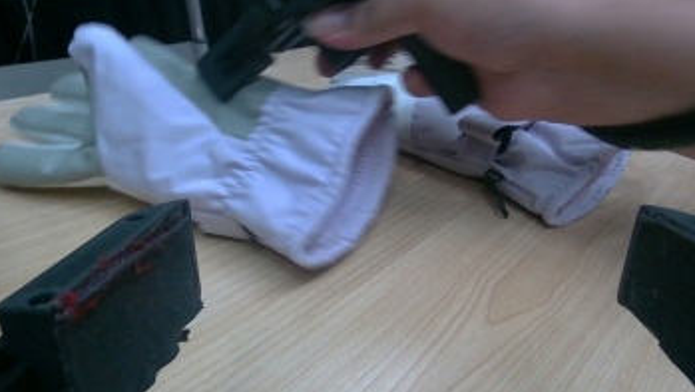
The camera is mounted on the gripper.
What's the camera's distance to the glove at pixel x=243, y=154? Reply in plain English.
About 22.3cm from the camera.
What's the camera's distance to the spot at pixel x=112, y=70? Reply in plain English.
About 24.0cm from the camera.
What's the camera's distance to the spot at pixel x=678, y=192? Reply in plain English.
About 26.9cm from the camera.
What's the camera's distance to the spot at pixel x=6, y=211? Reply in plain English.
About 25.0cm from the camera.
